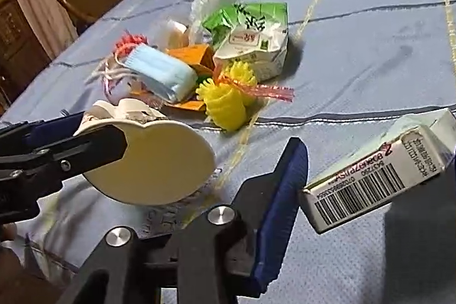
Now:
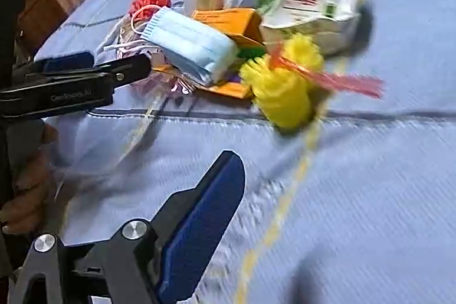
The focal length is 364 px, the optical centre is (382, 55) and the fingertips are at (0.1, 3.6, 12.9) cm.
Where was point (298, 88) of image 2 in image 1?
[236, 99]
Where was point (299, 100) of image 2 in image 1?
[237, 109]
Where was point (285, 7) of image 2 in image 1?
[231, 43]
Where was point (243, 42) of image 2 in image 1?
[200, 70]
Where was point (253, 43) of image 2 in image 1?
[207, 71]
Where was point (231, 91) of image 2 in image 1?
[190, 106]
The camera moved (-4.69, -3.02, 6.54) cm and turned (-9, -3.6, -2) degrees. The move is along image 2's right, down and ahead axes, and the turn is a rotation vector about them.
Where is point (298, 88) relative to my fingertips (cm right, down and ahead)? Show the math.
Match in image 1: (236, 99)
Lens distortion: large, but it mostly cancels out here
Corrected for the turn = (236, 99) rotated by (9, 3.6, 2) degrees = (262, 37)
Shift in y = 37 - 88 = -51 px
Pixels from centre = 37 - 55 = -18 px
Depth = (focal length * move down - pixels from centre * move ahead) / shift = (364 * (-3.02) - (-18) * 6.54) / (-51) = (-1099.28 - (-117.72)) / (-51) = -981.56 / (-51) = 19.2 cm
Right of the camera ~ -4.6 cm
Down from the camera ~ 1.8 cm
From the fingertips = (right, down, depth) - fingertips = (-4.6, 1.8, 19.2) - (0.1, 3.6, 12.9) = (-4.7, -1.8, 6.3) cm
Between the fingers? no
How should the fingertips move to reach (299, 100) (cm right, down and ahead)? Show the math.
Match in image 1: (237, 109)
Lens distortion: large, but it mostly cancels out here
Corrected for the turn = (237, 109) rotated by (9, 3.6, 2) degrees = (263, 46)
Shift in y = 46 - 100 = -54 px
Pixels from centre = 46 - 55 = -9 px
Depth = (focal length * move down - pixels from centre * move ahead) / shift = (364 * (-3.02) - (-9) * 6.54) / (-54) = (-1099.28 - (-58.86)) / (-54) = -1040.42 / (-54) = 19.3 cm
Right of the camera = (x - centre x) * depth / focal length = (299 - 382) * 19.3 / 364 = -4.4 cm
Down from the camera = (y - centre y) * depth / focal length = (100 - 55) * 19.3 / 364 = 2.4 cm
From the fingertips = (right, down, depth) - fingertips = (-4.4, 2.4, 19.3) - (0.1, 3.6, 12.9) = (-4.5, -1.2, 6.4) cm
Between the fingers? no
